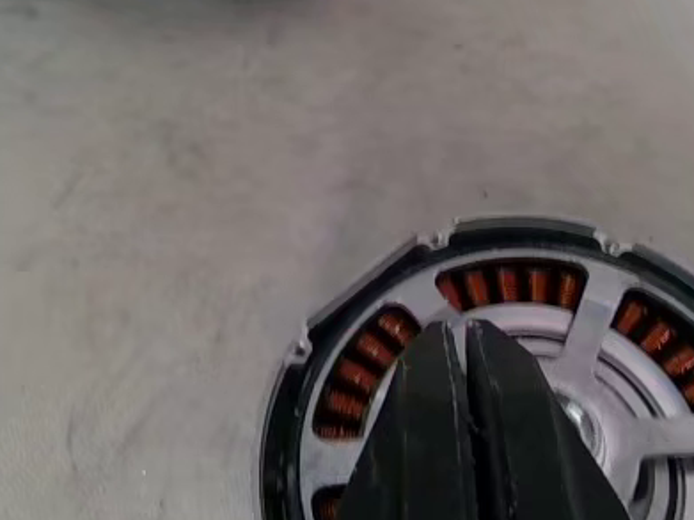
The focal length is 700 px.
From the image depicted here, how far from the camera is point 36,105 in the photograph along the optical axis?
0.625ft

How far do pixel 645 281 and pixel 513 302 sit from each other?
0.070ft

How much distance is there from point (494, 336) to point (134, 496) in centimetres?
8.4

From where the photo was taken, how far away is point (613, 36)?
0.206m

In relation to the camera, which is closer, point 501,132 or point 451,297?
point 451,297

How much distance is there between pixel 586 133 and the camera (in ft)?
0.612

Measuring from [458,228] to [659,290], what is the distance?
0.034 metres

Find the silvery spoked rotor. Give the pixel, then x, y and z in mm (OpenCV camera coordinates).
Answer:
[602,412], at (39, 24, 107)

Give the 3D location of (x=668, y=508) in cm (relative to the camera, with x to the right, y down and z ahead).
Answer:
(5.1, 4.0, 11.0)

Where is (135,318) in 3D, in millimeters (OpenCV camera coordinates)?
(-46, 13, 157)

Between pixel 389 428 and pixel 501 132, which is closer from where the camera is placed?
pixel 389 428

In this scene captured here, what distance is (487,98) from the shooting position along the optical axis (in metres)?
0.193

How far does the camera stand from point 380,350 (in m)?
0.111

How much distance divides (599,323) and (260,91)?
0.120m

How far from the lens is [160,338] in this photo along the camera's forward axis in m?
0.154

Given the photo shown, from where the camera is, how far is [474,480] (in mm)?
71

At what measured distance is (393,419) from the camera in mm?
76

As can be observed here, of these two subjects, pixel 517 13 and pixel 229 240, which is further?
pixel 517 13
